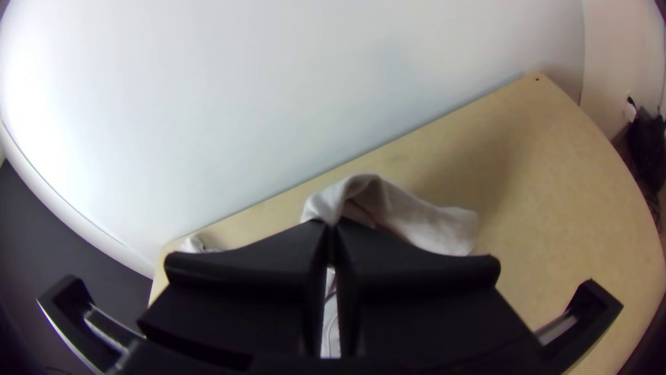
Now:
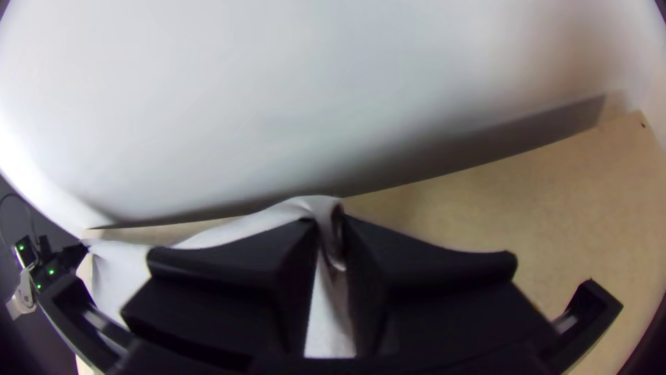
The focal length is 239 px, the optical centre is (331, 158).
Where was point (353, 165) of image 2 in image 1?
[377, 140]
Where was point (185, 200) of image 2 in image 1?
[289, 178]
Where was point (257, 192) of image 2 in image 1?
[333, 163]
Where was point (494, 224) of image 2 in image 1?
[434, 143]
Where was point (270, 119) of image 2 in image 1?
[341, 122]
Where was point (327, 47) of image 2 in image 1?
[360, 92]
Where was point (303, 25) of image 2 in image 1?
[351, 86]
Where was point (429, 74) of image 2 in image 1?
[398, 94]
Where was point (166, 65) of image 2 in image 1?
[298, 103]
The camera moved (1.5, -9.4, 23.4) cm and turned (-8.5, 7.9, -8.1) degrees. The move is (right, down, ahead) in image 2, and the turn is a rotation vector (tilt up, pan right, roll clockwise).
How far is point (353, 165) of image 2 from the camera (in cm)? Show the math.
In image 1: (377, 140)
Lens distortion: small
Corrected for the turn = (377, 140) rotated by (8.5, -7.9, 8.1) degrees = (349, 109)
Shift in y = 109 - 165 = -56 px
Pixels from centre = 109 - 158 = -49 px
Depth = (focal length × move down - pixels from centre × move ahead) / shift = (239 × (-9.4) - (-49) × 23.4) / (-56) = (-2246.6 - (-1146.6)) / (-56) = -1100 / (-56) = 19.6 cm
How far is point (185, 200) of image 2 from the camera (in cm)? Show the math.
In image 1: (289, 178)
Lens distortion: too large to triangulate
Depth by eye ≈ 23.4 cm
